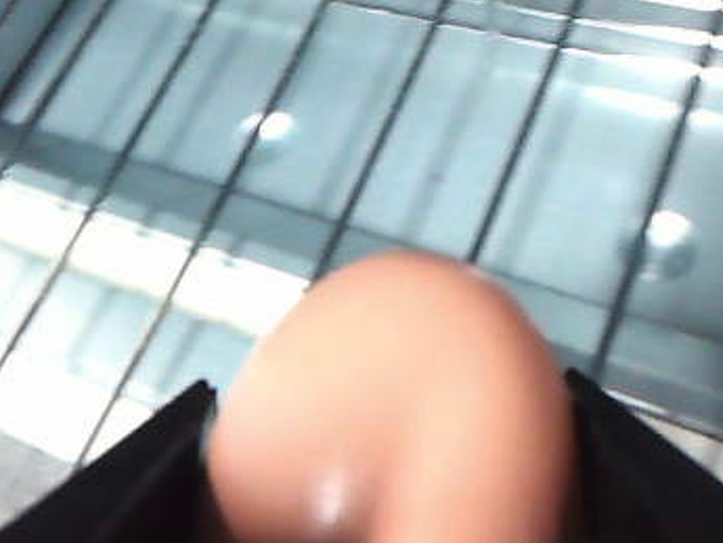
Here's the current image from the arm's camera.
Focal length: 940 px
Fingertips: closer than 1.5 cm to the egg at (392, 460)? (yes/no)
no
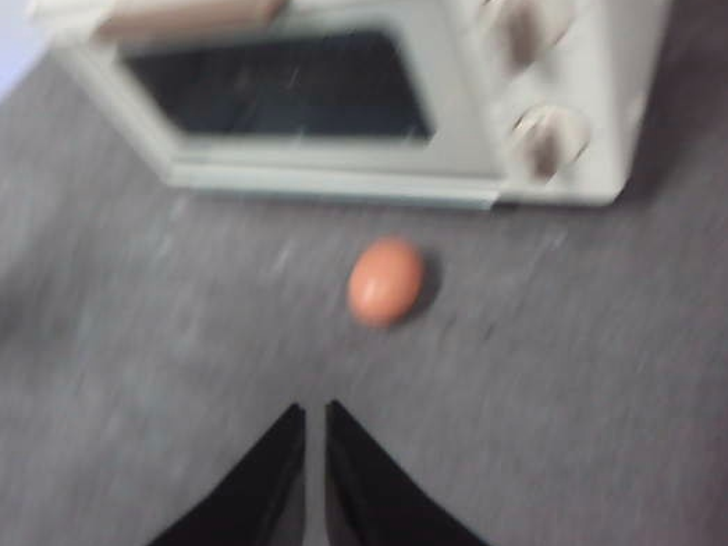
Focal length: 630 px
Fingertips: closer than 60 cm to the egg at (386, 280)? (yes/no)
yes
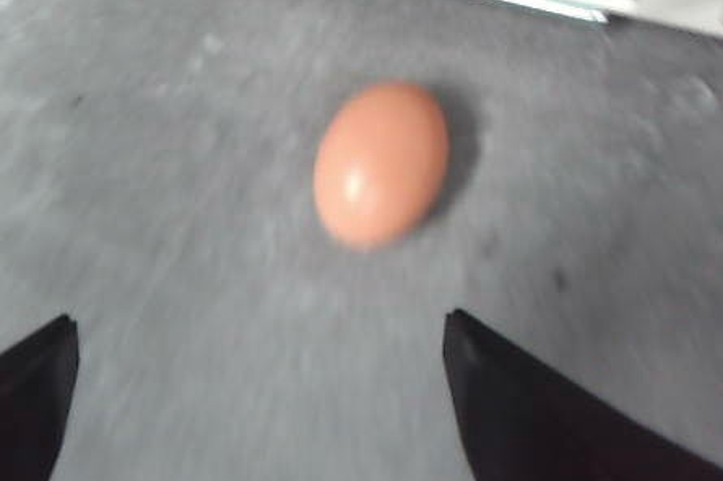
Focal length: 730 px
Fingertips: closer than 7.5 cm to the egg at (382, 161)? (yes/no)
no
